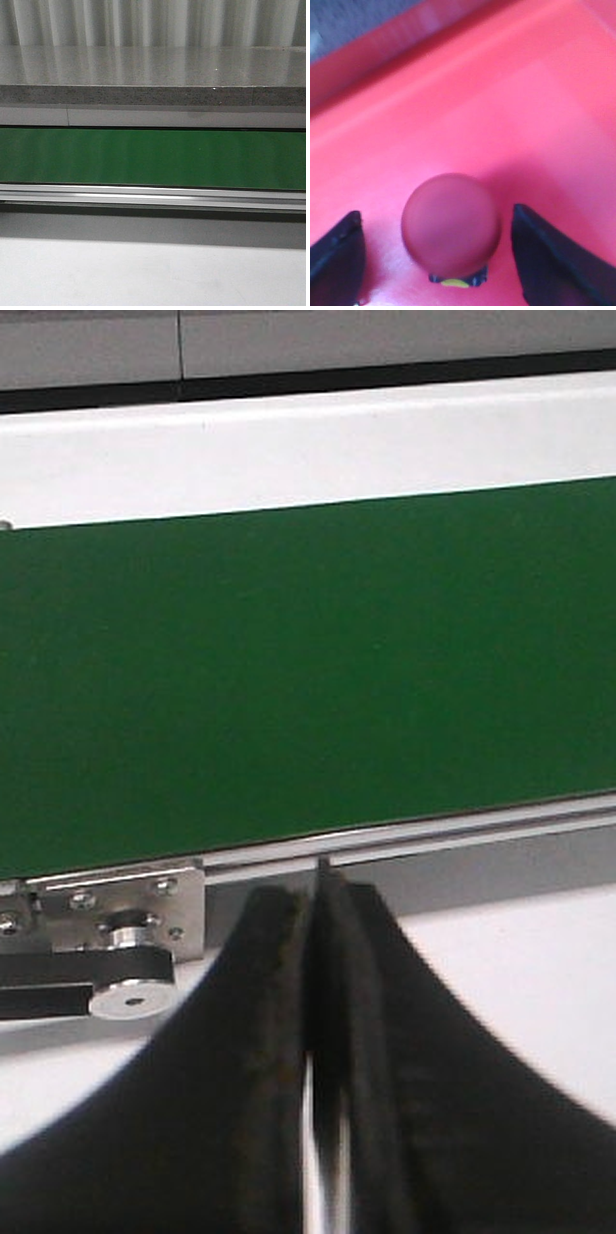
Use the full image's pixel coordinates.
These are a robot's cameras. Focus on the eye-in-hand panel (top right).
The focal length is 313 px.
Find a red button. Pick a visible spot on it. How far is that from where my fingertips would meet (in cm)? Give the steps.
Where the fingertips would meet: pixel (442, 231), depth ≈ 11.7 cm
Red button: pixel (451, 224), depth ≈ 12.0 cm
Ahead = object depth − fingertip depth = 12.0 − 11.7 = 0.3 cm
Right of the fingertips ≈ 0.3 cm
Down from the fingertips ≈ -0.2 cm
Total distance = √(ahead² + right² + down²) = √(0.3² + 0.3² + (-0.2)²) = 0.5 cm
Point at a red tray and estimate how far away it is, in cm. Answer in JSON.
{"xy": [500, 108], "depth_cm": 21.5}
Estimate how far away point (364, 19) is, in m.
0.17
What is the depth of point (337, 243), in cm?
8.8
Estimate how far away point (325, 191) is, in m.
0.21
